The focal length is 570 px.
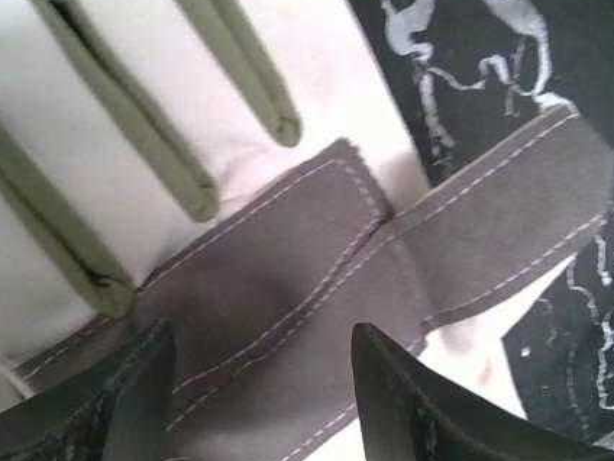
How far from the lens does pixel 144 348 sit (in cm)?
11.6

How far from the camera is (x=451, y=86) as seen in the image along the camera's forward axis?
199 millimetres

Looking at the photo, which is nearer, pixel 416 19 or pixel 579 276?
pixel 416 19

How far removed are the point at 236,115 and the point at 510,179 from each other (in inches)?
3.48

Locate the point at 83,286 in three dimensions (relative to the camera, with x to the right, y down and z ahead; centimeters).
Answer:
(-5.8, 1.4, 14.3)

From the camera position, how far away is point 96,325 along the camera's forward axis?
14.7cm

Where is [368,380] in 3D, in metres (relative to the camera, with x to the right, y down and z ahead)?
(0.013, 0.032, 0.122)

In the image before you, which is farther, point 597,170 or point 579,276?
point 579,276

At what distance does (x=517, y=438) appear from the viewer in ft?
0.243

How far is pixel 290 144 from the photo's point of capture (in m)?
0.167

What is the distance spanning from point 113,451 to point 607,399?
0.720ft

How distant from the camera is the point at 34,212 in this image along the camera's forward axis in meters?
0.135

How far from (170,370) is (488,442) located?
0.086m

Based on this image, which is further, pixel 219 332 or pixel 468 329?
pixel 468 329

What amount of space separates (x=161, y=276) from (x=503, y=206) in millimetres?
107

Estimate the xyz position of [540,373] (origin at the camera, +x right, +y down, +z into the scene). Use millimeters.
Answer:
(90, 55, 223)

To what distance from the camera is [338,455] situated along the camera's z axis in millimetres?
173

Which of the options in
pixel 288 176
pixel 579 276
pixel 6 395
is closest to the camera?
pixel 6 395

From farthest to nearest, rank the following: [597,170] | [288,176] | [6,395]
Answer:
[597,170], [288,176], [6,395]

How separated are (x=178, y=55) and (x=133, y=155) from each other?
0.094 ft

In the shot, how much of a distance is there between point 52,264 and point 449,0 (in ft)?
0.499

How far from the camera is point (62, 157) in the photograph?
136mm

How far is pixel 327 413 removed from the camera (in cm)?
16.8
